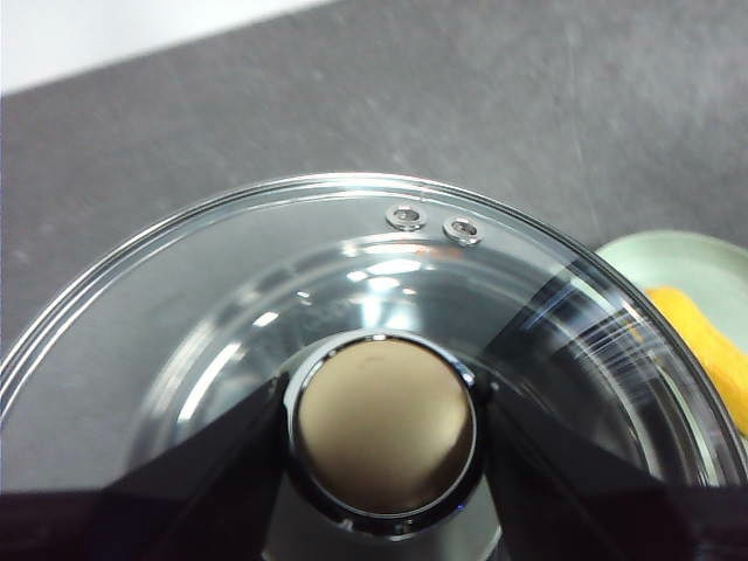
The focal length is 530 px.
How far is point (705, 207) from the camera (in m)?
0.491
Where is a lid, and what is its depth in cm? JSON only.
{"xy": [191, 314], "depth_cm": 16.9}
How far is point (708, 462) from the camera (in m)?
0.149
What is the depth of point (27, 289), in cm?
42.9
